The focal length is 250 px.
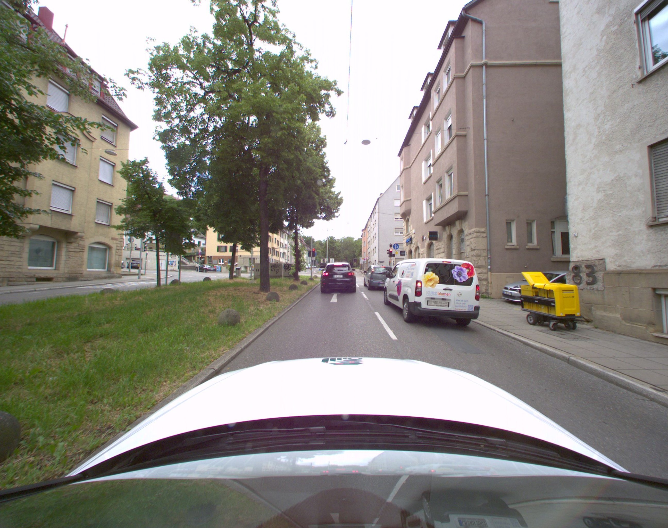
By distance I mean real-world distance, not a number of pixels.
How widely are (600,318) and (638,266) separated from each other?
58.6 inches

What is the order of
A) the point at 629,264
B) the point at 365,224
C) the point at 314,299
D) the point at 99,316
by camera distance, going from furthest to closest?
the point at 365,224 → the point at 314,299 → the point at 629,264 → the point at 99,316

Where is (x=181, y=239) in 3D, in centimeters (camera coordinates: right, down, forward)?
(-710, -103, 1129)

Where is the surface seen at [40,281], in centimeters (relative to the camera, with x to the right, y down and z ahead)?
(-1853, 116, 1555)

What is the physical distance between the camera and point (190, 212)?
1149 centimetres

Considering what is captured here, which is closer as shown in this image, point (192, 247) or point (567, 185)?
point (567, 185)

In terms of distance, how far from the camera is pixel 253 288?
1199 centimetres

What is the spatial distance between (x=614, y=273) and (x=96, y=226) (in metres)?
27.9

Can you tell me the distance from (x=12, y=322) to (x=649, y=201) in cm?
1326

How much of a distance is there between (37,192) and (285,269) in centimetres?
1607

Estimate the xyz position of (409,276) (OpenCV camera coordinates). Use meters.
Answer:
(2.04, 0.40, 7.24)

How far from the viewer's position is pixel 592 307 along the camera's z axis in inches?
253

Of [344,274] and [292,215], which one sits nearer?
[344,274]

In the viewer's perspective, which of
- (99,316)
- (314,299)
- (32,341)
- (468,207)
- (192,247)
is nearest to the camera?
(32,341)

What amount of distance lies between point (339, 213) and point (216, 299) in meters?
11.3

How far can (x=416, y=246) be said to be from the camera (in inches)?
878

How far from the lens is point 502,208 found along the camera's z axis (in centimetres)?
1232

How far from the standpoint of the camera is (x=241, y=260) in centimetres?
5570

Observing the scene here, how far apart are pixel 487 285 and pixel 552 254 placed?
11.5ft

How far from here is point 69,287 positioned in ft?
47.9

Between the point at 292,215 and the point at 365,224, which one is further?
the point at 365,224

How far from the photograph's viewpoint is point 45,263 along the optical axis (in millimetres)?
15902

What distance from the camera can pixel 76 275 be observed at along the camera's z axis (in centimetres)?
1724
